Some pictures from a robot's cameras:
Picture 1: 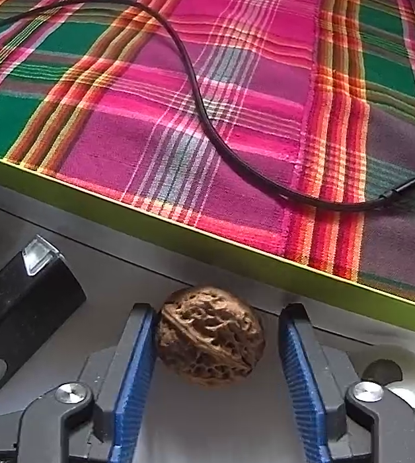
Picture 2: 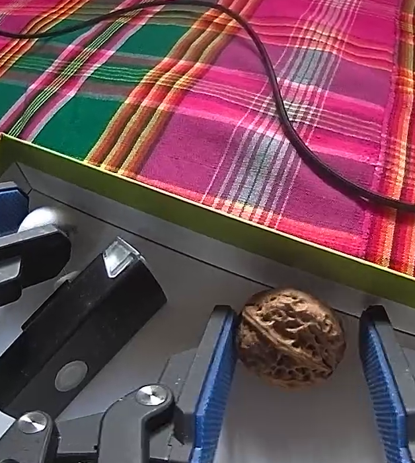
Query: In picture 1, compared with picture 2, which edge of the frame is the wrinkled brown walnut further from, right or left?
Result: right
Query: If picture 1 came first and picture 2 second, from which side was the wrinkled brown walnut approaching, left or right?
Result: left
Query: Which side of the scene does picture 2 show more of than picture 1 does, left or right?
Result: left
